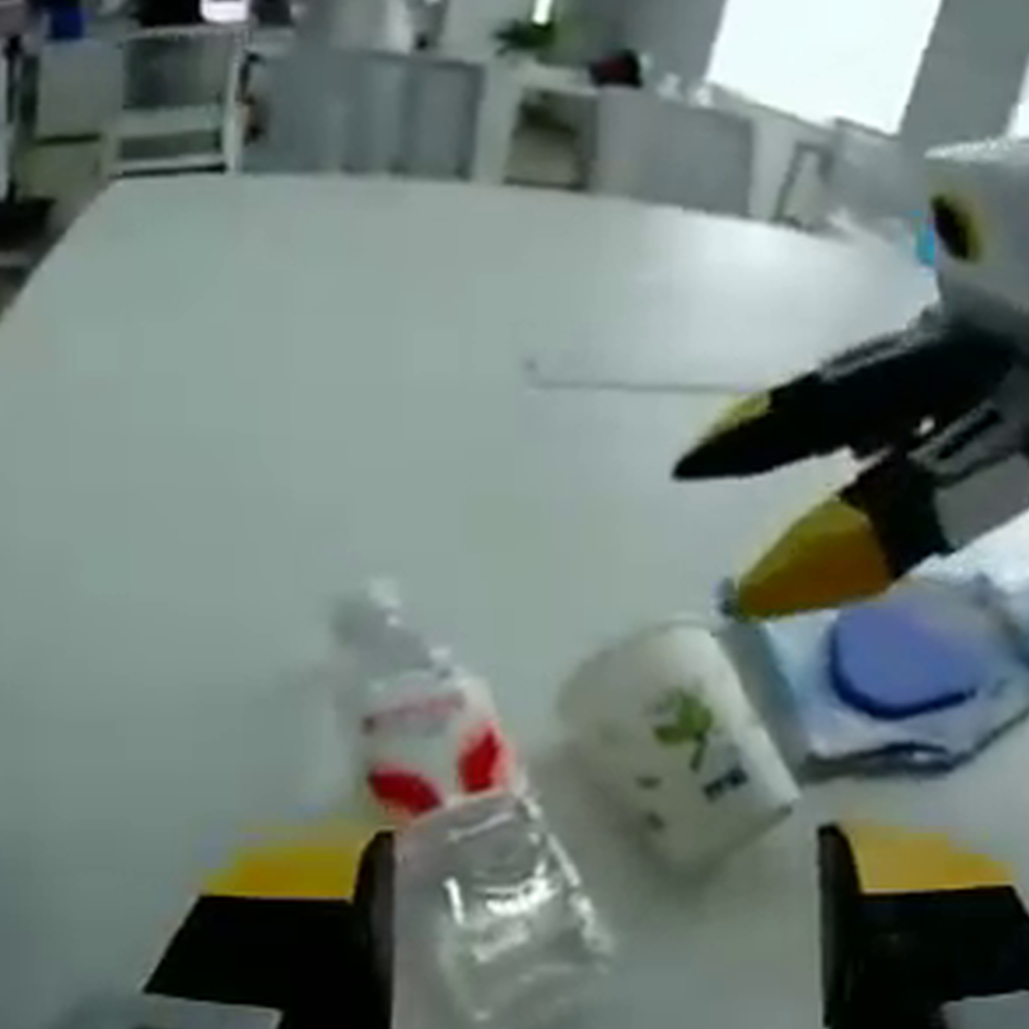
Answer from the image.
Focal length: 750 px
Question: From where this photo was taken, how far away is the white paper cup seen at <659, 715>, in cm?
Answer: Maybe 24.9 cm.

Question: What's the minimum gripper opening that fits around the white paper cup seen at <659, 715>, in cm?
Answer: Approximately 6.2 cm.

